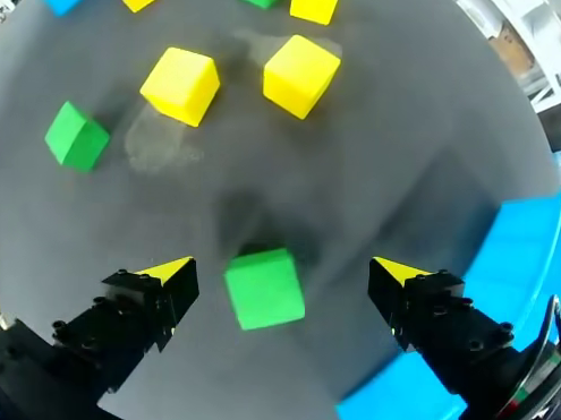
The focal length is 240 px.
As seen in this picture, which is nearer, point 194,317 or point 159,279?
point 159,279

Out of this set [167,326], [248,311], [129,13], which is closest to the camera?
[167,326]

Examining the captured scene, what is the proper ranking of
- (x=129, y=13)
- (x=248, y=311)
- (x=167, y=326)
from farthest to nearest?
(x=129, y=13), (x=248, y=311), (x=167, y=326)

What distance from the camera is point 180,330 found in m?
0.124

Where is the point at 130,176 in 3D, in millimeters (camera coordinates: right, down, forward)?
(-90, -17, 122)

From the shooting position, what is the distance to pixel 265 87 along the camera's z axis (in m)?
0.116

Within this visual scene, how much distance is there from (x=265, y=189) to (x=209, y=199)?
0.031 metres

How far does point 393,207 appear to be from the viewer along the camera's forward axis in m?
0.130

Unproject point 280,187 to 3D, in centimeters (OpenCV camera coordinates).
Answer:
(0.0, -1.2, 12.7)

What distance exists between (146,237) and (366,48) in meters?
0.186

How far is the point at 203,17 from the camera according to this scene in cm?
12.3

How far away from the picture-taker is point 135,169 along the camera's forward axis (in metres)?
0.123

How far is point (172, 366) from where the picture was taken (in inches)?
4.87

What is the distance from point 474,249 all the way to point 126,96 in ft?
0.880

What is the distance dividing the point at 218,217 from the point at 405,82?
14.9 cm

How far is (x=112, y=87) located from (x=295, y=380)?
23.1 cm

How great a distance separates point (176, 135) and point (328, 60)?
0.092 m

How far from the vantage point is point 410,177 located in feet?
0.428

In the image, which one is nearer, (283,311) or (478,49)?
(283,311)

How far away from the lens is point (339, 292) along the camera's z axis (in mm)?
128

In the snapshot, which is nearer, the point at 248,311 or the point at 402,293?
the point at 402,293

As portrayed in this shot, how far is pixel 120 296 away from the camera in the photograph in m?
0.060

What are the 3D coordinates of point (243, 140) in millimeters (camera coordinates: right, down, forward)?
(-21, -37, 125)
